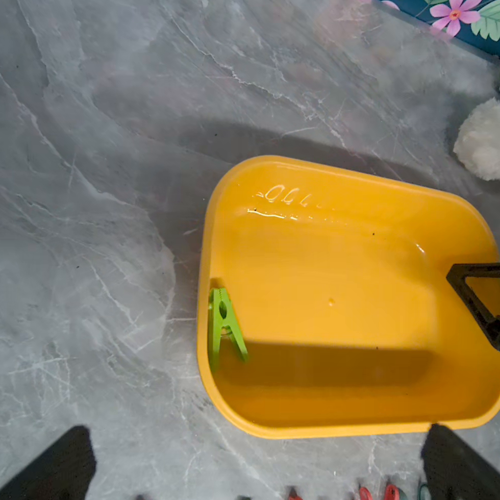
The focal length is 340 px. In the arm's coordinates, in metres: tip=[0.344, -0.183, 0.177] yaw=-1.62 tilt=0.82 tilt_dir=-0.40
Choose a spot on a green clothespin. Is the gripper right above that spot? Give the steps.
Green clothespin: pixel (221, 309)
Where the gripper would land: (184, 389)
Offset right in the picture ~ 0.020 m
Offset up in the picture ~ 0.051 m
Picture right, in the arm's axes = (cos(yaw), sin(yaw)) = (cos(-1.62), sin(-1.62)) = (-0.049, -0.999)
Picture up, in the arm's axes = (-sin(yaw), cos(yaw)) = (0.999, -0.049)
Move = offset right * picture right + offset up * picture up = 0.020 * (-0.049, -0.999) + 0.051 * (0.999, -0.049) = (0.050, -0.022) m
New position = tip + move = (0.344, -0.183) + (0.050, -0.022) = (0.394, -0.205) m
Distance to move = sqrt(0.050**2 + (-0.022)**2) = 0.055 m
Lined up (within 0.02 m)? 0.055 >= 0.02, so no
